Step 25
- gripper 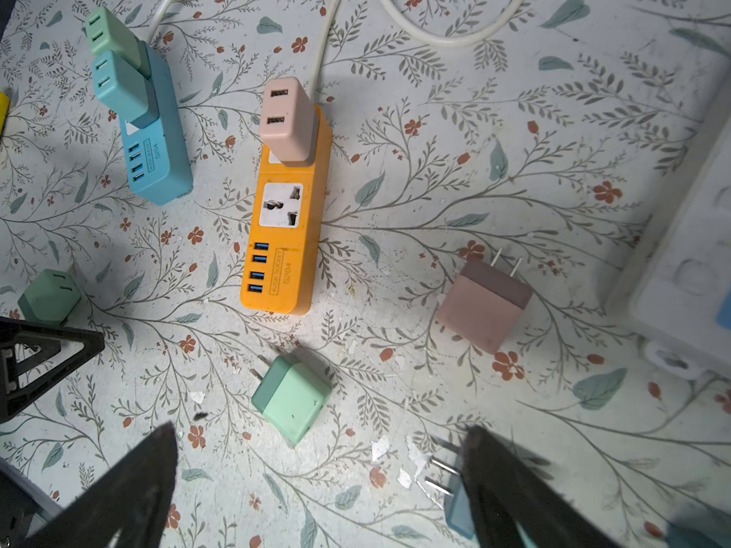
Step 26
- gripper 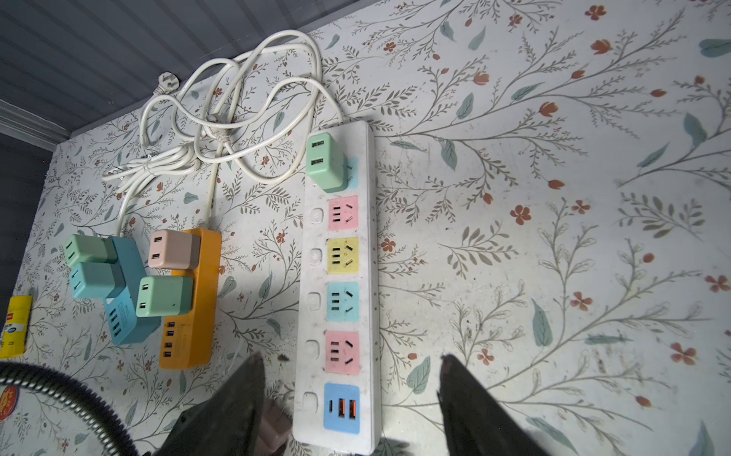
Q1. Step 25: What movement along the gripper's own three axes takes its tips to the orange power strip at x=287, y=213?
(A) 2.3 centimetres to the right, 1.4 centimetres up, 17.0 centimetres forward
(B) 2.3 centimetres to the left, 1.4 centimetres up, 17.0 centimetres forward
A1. (B) 2.3 centimetres to the left, 1.4 centimetres up, 17.0 centimetres forward

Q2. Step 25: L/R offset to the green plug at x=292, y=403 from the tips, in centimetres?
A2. 1.8 centimetres to the left

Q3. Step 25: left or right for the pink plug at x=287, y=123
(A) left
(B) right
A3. (A) left

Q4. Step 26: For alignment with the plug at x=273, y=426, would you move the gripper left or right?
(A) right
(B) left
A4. (B) left

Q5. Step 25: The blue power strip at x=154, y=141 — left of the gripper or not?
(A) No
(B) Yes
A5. (B) Yes

